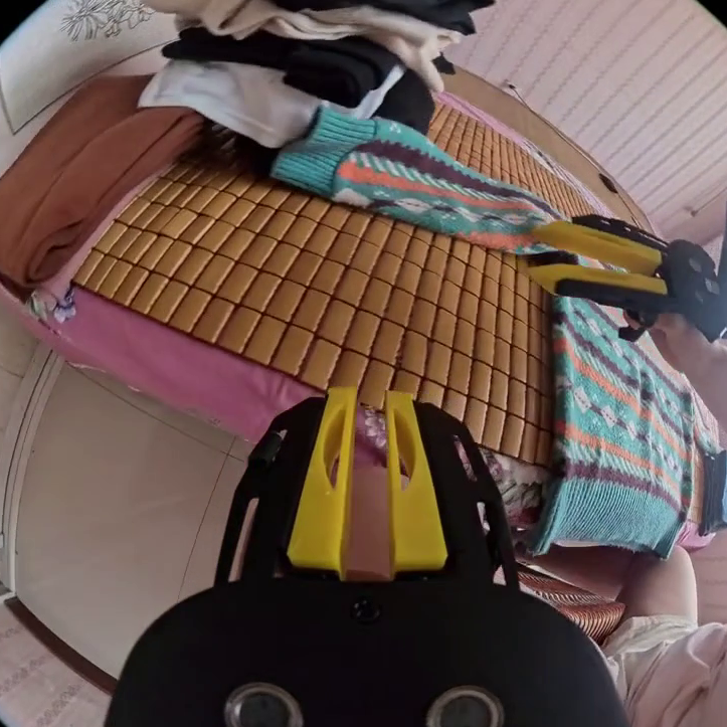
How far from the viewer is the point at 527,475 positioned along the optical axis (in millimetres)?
268

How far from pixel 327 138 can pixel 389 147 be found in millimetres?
102

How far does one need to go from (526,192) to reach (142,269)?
59.5cm

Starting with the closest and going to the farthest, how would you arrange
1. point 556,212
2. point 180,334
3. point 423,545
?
1. point 423,545
2. point 180,334
3. point 556,212

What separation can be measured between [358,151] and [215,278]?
23.9 cm

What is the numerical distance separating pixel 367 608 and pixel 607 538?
46.0cm

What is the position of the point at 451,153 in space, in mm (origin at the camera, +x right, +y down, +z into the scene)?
(165, -415, 455)

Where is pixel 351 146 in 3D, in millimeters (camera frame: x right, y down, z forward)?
(-17, -253, 277)

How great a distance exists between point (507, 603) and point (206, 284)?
292 mm

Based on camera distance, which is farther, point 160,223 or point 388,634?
point 160,223

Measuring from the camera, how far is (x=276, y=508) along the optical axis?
0.225 ft

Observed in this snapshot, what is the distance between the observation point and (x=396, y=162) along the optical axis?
339mm

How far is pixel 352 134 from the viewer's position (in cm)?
25.1

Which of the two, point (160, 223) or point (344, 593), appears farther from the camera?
point (160, 223)

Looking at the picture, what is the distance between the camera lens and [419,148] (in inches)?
12.86

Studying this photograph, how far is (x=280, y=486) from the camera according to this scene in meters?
0.075

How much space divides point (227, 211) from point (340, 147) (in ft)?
0.474

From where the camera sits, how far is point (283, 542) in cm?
6.0

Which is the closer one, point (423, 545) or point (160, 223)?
point (423, 545)

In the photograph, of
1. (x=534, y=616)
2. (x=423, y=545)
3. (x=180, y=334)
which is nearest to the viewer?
(x=534, y=616)

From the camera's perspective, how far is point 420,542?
0.060 meters

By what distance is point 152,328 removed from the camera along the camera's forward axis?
216mm

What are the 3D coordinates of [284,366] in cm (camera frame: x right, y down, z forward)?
(-6.7, 0.2, 23.3)
